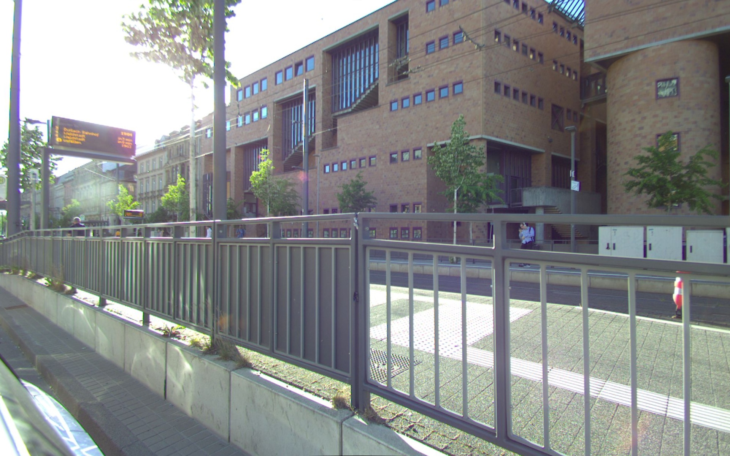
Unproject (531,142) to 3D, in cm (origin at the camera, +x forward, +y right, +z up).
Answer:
(3121, 1419, 672)

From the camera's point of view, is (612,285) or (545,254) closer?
(612,285)

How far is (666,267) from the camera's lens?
10904 mm

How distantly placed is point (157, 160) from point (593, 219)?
2615 inches

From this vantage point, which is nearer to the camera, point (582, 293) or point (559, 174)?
point (582, 293)

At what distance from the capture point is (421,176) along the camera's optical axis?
101 feet

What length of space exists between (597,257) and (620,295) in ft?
13.6

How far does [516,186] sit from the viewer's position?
36.4m

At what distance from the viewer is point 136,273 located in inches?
155

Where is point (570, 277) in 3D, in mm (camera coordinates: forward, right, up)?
(10074, 5621, -1312)

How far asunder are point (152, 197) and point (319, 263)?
204ft

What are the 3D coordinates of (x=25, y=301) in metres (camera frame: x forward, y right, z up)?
(7.38, -6.49, -1.42)

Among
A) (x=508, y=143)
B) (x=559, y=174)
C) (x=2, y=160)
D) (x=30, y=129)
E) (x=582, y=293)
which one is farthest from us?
(x=559, y=174)

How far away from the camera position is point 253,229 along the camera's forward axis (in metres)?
48.5

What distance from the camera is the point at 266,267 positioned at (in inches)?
645

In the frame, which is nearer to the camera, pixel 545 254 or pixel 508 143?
pixel 545 254

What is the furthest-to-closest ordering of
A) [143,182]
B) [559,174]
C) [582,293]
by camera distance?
[143,182] → [559,174] → [582,293]

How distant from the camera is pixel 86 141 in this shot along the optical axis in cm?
845

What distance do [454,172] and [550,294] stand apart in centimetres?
657

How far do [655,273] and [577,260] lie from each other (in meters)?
2.07

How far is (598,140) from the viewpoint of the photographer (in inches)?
1623

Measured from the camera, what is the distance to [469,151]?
1433 centimetres

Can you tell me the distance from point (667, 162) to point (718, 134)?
810cm
